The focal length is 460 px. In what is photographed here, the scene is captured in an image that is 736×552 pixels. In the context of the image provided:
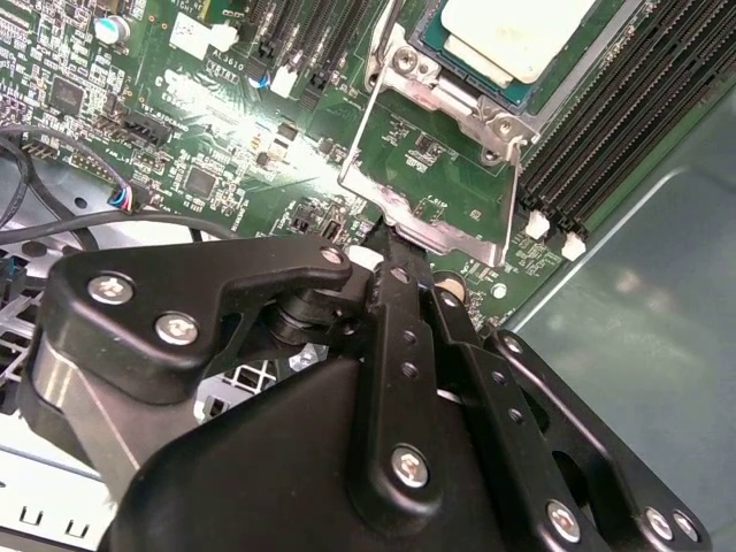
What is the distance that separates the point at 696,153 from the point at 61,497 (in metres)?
0.29

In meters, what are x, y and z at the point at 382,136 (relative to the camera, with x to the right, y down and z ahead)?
(0.007, -0.056, 0.185)

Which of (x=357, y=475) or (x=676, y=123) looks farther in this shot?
(x=676, y=123)

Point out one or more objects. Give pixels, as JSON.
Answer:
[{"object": "cpu cover", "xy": [449, 238]}]

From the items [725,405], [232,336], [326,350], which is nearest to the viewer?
[232,336]

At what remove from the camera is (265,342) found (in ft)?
0.35

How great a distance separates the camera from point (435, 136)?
184 millimetres

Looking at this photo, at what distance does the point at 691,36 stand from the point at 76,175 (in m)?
0.26

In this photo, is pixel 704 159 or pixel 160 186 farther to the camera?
pixel 160 186

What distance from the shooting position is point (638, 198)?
192 millimetres

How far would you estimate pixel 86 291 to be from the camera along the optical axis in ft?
0.22

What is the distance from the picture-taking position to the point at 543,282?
222 mm

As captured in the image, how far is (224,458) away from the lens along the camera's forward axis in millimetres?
58

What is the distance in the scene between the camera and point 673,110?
6.90 inches

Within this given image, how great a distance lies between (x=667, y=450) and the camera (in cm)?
28.8

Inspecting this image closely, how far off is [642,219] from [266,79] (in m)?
0.16

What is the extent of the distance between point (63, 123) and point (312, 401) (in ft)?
0.59

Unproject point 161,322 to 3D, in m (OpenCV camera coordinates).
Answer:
(-0.031, 0.007, 0.069)
